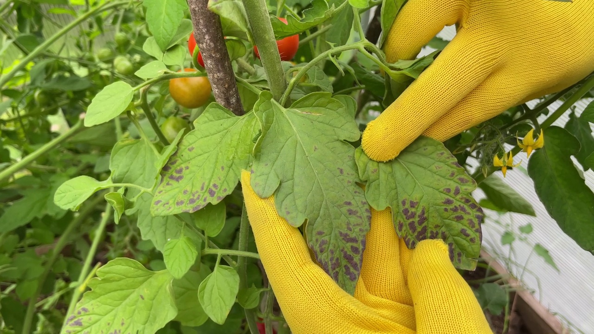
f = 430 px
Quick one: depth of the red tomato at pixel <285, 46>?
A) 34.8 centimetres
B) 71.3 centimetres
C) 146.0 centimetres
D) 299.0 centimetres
A) 34.8 centimetres
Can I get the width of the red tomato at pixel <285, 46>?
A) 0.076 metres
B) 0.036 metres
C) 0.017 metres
B) 0.036 metres
